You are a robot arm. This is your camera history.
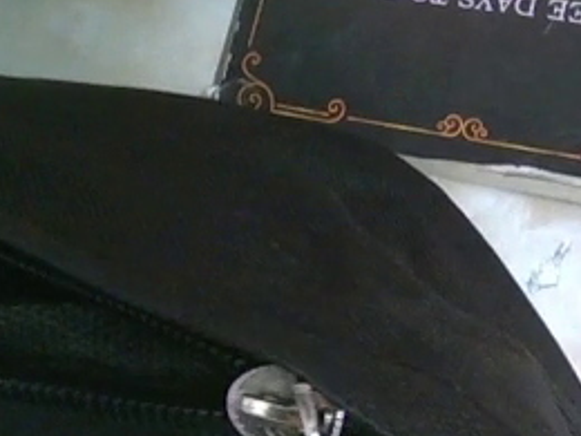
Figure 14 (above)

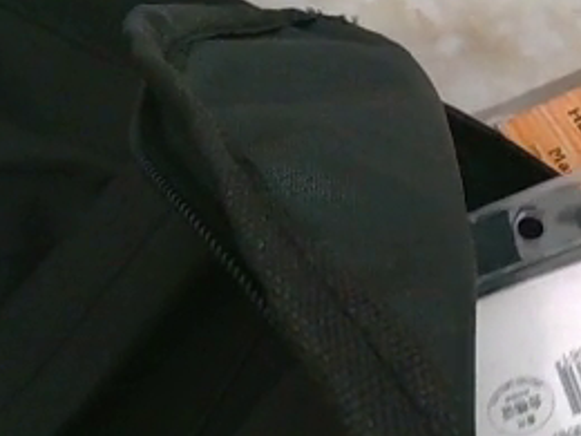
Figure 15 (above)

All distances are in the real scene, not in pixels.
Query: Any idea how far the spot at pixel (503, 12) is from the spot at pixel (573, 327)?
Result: 12.5 in
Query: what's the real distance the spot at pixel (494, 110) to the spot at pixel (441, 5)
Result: 2.7 in
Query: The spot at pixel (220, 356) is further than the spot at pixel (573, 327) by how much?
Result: 3.8 in
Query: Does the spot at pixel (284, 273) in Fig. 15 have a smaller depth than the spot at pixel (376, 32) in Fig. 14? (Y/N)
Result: Y
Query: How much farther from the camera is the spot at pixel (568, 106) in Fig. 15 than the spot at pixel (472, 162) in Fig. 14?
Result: 8.4 in
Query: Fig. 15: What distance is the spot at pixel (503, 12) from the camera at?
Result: 19.1 in
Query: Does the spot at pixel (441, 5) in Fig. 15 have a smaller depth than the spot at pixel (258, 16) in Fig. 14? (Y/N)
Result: N
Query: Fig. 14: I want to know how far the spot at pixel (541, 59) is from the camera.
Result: 8.9 in
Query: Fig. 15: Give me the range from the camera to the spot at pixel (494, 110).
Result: 18.0 in
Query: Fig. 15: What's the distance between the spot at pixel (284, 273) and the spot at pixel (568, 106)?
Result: 15.4 in
